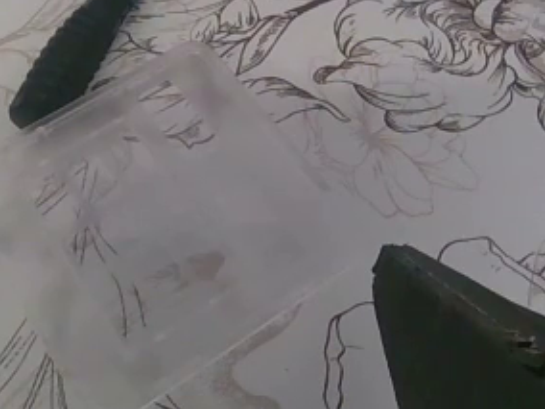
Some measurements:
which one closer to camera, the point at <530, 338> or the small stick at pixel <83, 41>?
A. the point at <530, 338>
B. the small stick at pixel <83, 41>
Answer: A
